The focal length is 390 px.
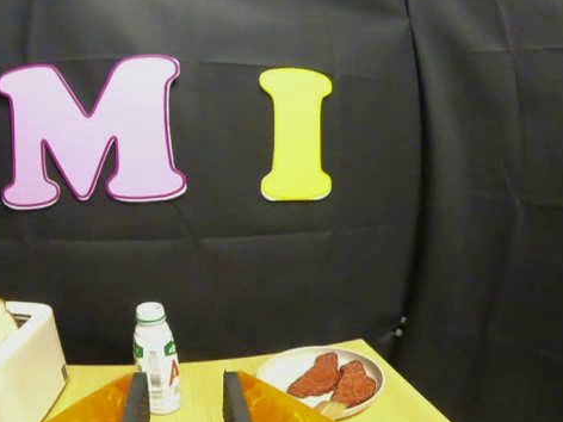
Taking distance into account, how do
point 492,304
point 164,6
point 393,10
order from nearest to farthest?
point 164,6
point 492,304
point 393,10

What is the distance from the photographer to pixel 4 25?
51.3 cm

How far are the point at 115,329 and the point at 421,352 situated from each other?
2.489ft

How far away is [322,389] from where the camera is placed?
0.512 meters

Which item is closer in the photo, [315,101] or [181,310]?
[181,310]

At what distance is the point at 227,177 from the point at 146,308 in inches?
13.84

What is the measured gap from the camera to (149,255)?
0.673 m

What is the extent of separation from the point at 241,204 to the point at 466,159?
56.1 centimetres

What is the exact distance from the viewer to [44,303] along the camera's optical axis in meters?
0.601

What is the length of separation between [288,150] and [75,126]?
41.8 cm

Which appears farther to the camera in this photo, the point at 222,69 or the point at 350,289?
the point at 350,289

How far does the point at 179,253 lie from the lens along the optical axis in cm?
69.4

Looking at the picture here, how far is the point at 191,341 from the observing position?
72.1cm

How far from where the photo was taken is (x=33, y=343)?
0.411 metres

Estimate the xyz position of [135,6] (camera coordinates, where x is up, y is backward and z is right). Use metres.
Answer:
(0.474, -0.622, -0.266)

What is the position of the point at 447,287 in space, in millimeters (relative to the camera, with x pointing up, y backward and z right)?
(-210, -867, 425)

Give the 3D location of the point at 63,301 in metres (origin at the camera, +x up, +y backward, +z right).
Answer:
(-0.201, -0.616, -0.403)

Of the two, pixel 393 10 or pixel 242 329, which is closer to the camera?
pixel 242 329

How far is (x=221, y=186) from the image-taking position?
28.15 inches

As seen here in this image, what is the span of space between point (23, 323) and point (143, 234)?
0.956ft

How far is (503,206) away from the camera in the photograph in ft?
2.544

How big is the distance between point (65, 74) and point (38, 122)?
0.383ft

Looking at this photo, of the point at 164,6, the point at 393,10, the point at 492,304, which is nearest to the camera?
the point at 164,6
